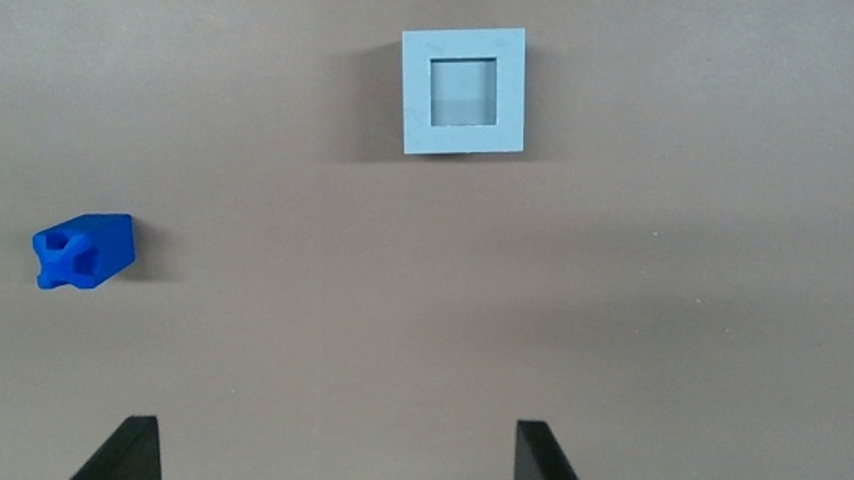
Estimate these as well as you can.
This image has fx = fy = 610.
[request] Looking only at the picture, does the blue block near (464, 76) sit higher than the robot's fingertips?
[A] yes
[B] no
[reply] A
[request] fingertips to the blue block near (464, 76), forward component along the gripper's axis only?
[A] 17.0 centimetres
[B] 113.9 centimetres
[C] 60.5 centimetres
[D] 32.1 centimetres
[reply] D
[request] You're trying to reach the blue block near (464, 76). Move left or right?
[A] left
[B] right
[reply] B
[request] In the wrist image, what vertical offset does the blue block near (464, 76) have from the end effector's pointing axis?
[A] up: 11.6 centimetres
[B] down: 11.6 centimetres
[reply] A
